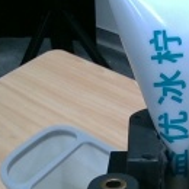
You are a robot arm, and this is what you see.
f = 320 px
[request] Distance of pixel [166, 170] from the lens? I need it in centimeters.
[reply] Approx. 8.7 cm.
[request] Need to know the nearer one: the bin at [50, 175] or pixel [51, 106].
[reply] The bin at [50, 175].
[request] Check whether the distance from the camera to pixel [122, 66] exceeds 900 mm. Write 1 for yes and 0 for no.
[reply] 1
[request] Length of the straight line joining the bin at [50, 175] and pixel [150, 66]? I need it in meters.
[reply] Approx. 0.203 m.
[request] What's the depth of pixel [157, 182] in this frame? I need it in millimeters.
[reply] Approx. 74 mm.
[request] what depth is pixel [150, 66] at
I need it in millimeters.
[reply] Approx. 82 mm.
